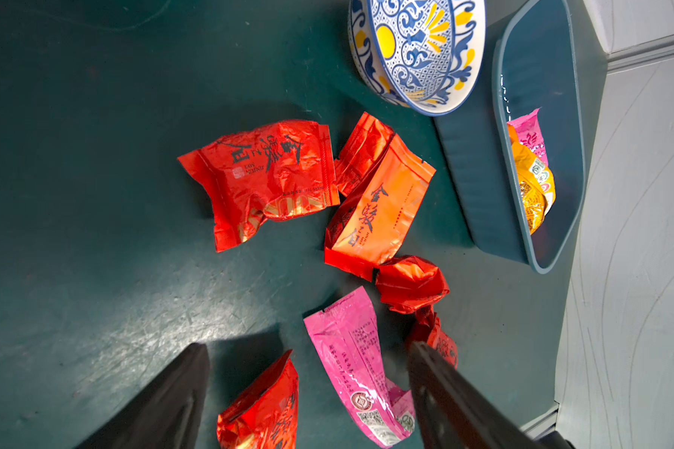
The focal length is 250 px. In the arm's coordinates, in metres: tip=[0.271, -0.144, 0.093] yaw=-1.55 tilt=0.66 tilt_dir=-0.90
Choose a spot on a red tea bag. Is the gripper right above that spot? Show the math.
Red tea bag: at (264, 171)
Spot straight below the gripper: (243, 289)
Gap right in the picture ~ 0.005 m
Gap up in the picture ~ 0.071 m
Picture right, in the arm's axes = (cos(yaw), sin(yaw)) = (cos(-1.55), sin(-1.55)) = (0.021, -1.000)
Picture up, in the arm's axes = (-sin(yaw), cos(yaw)) = (1.000, 0.021)
Move = gap right * picture right + gap up * picture up = 0.005 * (0.021, -1.000) + 0.071 * (1.000, 0.021) = (0.071, -0.004) m
Goal = tip + move = (0.271, -0.144) + (0.071, -0.004) = (0.342, -0.148) m
Length of the move = sqrt(0.071**2 + (-0.004)**2) = 0.071 m
Lined up (within 0.02 m)? 0.071 >= 0.02, so no
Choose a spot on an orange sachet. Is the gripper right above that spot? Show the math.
Orange sachet: at (367, 230)
Spot straight below the gripper: (243, 289)
Gap right in the picture ~ 0.084 m
Gap up in the picture ~ 0.034 m
Picture right, in the arm's axes = (cos(yaw), sin(yaw)) = (cos(-1.55), sin(-1.55)) = (0.021, -1.000)
Picture up, in the arm's axes = (-sin(yaw), cos(yaw)) = (1.000, 0.021)
Move = gap right * picture right + gap up * picture up = 0.084 * (0.021, -1.000) + 0.034 * (1.000, 0.021) = (0.036, -0.083) m
Goal = tip + move = (0.271, -0.144) + (0.036, -0.083) = (0.307, -0.227) m
Length of the move = sqrt(0.036**2 + (-0.083)**2) = 0.090 m
Lined up (within 0.02 m)? 0.090 >= 0.02, so no
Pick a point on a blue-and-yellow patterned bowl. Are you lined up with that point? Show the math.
Blue-and-yellow patterned bowl: at (417, 39)
Spot straight below the gripper: (243, 289)
Gap right in the picture ~ 0.140 m
Gap up in the picture ~ 0.176 m
Picture right, in the arm's axes = (cos(yaw), sin(yaw)) = (cos(-1.55), sin(-1.55)) = (0.021, -1.000)
Picture up, in the arm's axes = (-sin(yaw), cos(yaw)) = (1.000, 0.021)
Move = gap right * picture right + gap up * picture up = 0.140 * (0.021, -1.000) + 0.176 * (1.000, 0.021) = (0.179, -0.136) m
Goal = tip + move = (0.271, -0.144) + (0.179, -0.136) = (0.450, -0.280) m
Length of the move = sqrt(0.179**2 + (-0.136)**2) = 0.225 m
Lined up (within 0.02 m)? 0.225 >= 0.02, so no
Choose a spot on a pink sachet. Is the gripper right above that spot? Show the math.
Pink sachet: at (342, 327)
Spot straight below the gripper: (243, 289)
Gap right in the picture ~ 0.070 m
Gap up in the picture ~ -0.036 m
Picture right, in the arm's axes = (cos(yaw), sin(yaw)) = (cos(-1.55), sin(-1.55)) = (0.021, -1.000)
Picture up, in the arm's axes = (-sin(yaw), cos(yaw)) = (1.000, 0.021)
Move = gap right * picture right + gap up * picture up = 0.070 * (0.021, -1.000) + (-0.036) * (1.000, 0.021) = (-0.035, -0.071) m
Goal = tip + move = (0.271, -0.144) + (-0.035, -0.071) = (0.236, -0.215) m
Length of the move = sqrt((-0.035)**2 + (-0.071)**2) = 0.079 m
Lined up (within 0.02 m)? 0.079 >= 0.02, so no
